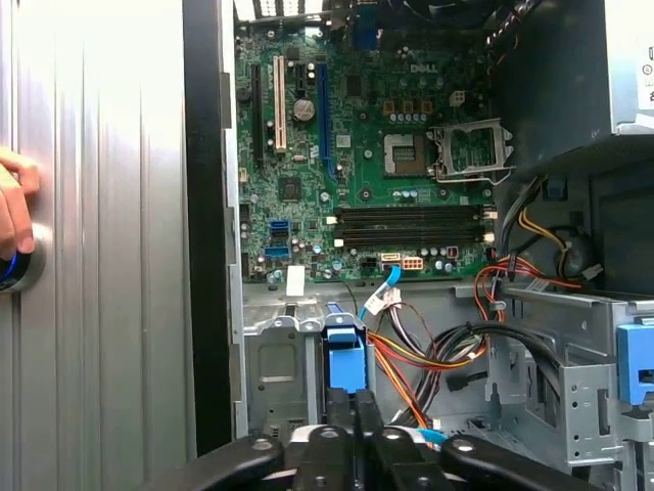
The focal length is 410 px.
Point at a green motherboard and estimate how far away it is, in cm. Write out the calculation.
Location: (343, 199)
Edge pixels: (362, 51), (366, 277)
Apparent span = √((366 - 362)² + (277 - 51)²) = 226 px
Physical span ≈ 21.8 cm
Distance from the camera = focal length · physical span / apparent span = 410 · 21.8 / 226 = 39.5 cm
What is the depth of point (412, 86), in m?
0.39
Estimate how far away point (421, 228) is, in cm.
38.4
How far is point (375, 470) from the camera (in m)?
0.10
